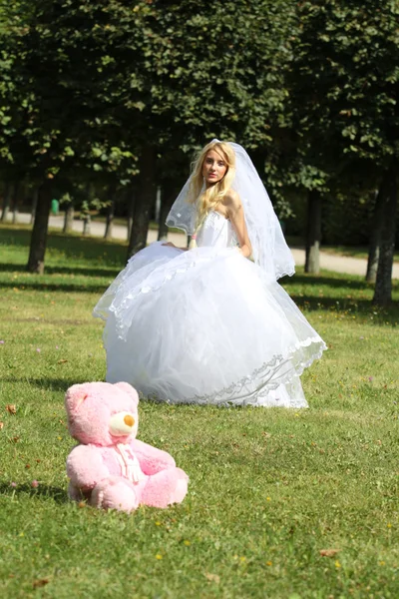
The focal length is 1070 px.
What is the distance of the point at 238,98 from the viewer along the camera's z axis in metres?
22.6

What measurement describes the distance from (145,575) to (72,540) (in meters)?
0.62

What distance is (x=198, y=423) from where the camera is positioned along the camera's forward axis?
346 inches

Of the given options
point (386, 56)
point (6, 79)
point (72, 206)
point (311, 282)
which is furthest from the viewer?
point (72, 206)

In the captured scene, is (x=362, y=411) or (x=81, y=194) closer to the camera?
(x=362, y=411)

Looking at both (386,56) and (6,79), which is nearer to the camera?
(386,56)

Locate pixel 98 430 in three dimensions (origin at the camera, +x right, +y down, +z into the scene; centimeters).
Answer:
(-57, 73, 598)

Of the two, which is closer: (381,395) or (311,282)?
(381,395)

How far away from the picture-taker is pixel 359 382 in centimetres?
1177

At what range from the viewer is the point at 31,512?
5.95 meters

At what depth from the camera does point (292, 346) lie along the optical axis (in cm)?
949

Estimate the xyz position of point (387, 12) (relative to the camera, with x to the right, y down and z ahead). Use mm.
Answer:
(3759, -5734, 21359)

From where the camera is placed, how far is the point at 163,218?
3812 cm

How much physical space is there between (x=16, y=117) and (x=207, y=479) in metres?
19.9

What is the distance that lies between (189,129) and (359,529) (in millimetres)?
17627

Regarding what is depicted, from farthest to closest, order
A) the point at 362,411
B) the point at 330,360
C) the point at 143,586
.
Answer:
the point at 330,360
the point at 362,411
the point at 143,586

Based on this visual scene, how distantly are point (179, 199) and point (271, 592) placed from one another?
629 centimetres

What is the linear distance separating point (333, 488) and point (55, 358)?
6273mm

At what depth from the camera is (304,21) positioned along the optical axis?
22484 mm

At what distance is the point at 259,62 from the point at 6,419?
54.1 feet

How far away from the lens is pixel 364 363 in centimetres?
1348

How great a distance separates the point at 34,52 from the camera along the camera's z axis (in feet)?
77.3

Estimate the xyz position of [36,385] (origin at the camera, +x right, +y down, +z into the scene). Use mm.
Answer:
(-1595, 844, 10445)
